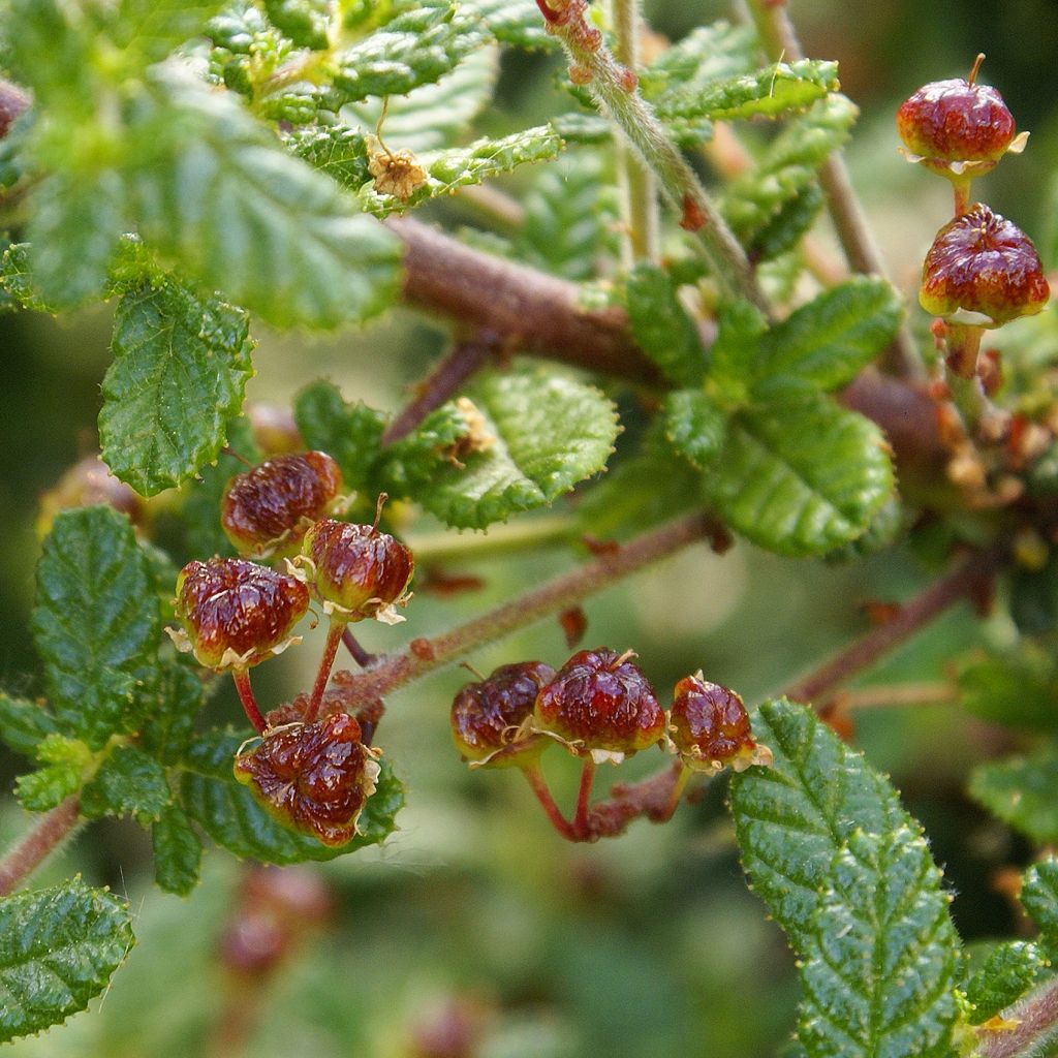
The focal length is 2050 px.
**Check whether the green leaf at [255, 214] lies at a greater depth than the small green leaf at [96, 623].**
no

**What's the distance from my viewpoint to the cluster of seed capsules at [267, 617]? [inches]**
Approximately 2.7 in.

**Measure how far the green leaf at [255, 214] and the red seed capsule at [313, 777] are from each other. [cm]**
roughly 2.1 cm

